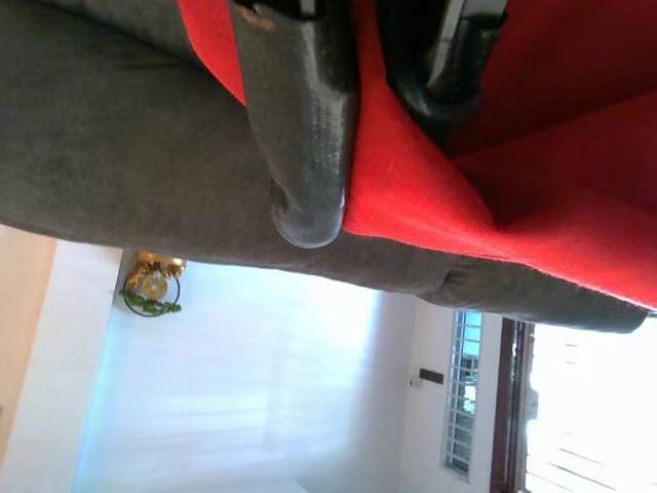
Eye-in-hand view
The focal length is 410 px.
The spot at pixel column 303, row 195 appears at a camera distance of 2.6 in.
From where the picture was taken, the spot at pixel column 246, row 252 is about 19.4 in away.
For the spot at pixel column 218, row 162 versus the spot at pixel column 300, row 185, the deeper object is the spot at pixel column 218, row 162.
A straight line from the spot at pixel column 218, row 162 to the spot at pixel column 246, row 252 would be 4.5 in long.
As the crow flies, the spot at pixel column 137, row 129 to the spot at pixel column 300, row 185 is 15.6 in.
distance from the spot at pixel column 303, row 195 to the spot at pixel column 78, row 50 is roughly 16.7 in
